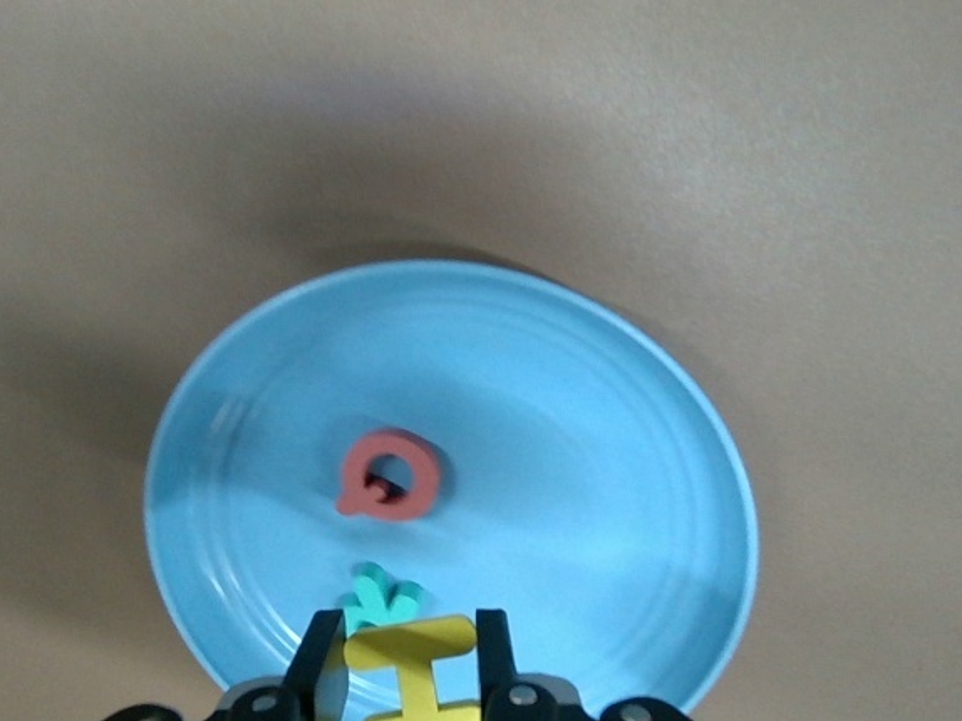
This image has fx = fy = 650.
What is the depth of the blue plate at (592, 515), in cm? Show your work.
Real span: about 18.5 cm
Edges: (152, 459), (753, 505)
Apparent span = sqrt((753 - 152)^2 + (505 - 459)^2) = 603 px
Distance = focal length * real span / apparent span = 650 * 18.5 / 603 = 19.9 cm
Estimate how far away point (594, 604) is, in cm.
22.8
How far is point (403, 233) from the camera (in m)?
0.197
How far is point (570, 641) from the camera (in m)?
0.233
